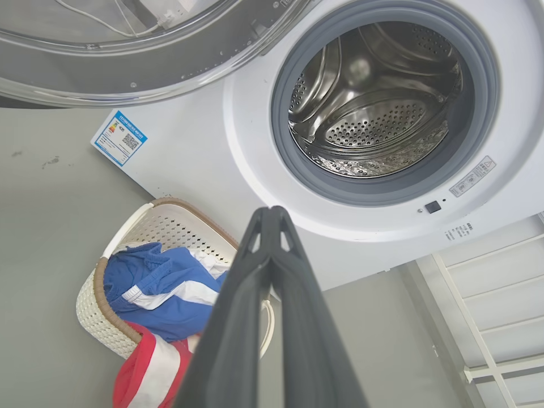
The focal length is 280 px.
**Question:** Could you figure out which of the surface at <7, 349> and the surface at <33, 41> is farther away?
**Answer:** the surface at <7, 349>

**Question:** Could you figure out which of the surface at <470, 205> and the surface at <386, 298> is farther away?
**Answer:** the surface at <386, 298>

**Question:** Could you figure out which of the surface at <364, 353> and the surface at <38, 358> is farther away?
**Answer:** the surface at <364, 353>

